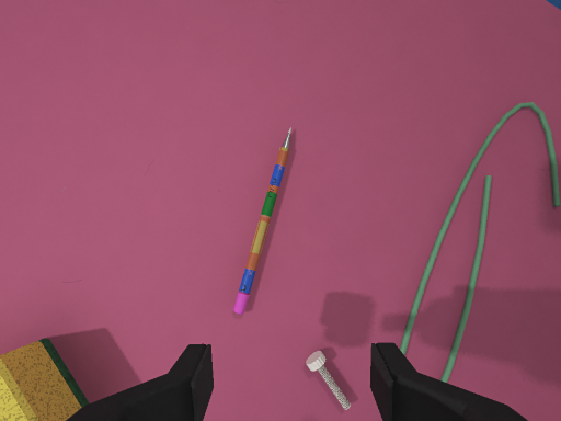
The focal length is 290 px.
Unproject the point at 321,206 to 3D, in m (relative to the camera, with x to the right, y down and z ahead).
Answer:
(0.029, -0.003, 0.205)

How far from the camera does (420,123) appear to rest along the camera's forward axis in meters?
0.23

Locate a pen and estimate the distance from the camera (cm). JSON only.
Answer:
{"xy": [262, 227], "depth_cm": 19.0}

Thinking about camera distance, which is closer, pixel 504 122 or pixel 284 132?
pixel 284 132

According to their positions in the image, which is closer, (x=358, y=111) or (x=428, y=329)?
(x=428, y=329)

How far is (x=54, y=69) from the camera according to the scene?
0.647ft

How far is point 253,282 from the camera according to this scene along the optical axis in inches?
7.48

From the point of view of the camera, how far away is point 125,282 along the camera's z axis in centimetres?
18.0

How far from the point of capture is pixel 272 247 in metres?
0.20

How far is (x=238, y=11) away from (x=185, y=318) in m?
0.23

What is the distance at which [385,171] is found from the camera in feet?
0.71

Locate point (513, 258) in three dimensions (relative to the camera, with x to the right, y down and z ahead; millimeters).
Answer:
(174, 36, 217)

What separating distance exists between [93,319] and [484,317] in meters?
0.26

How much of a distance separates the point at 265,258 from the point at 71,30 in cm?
20.9

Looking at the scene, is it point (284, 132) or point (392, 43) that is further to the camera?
point (392, 43)

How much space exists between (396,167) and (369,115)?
4.4cm

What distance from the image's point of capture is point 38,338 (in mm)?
169

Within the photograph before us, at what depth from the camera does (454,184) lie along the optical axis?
221mm

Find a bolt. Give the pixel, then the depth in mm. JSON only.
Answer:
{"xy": [317, 363], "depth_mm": 175}
